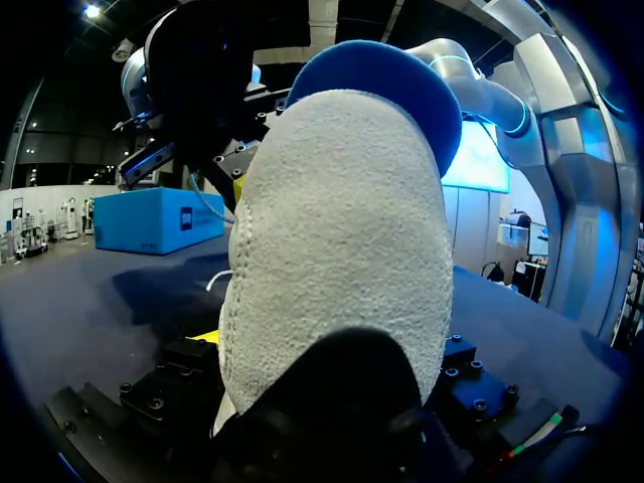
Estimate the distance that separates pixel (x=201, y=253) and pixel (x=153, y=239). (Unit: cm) 12 cm
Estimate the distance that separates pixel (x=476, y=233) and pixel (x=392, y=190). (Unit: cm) 280 cm
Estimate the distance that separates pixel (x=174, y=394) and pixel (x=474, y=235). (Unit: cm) 285 cm
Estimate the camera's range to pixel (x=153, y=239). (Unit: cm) 35 cm
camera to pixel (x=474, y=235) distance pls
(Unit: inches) 84 in
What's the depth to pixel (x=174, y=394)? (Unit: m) 0.05 m
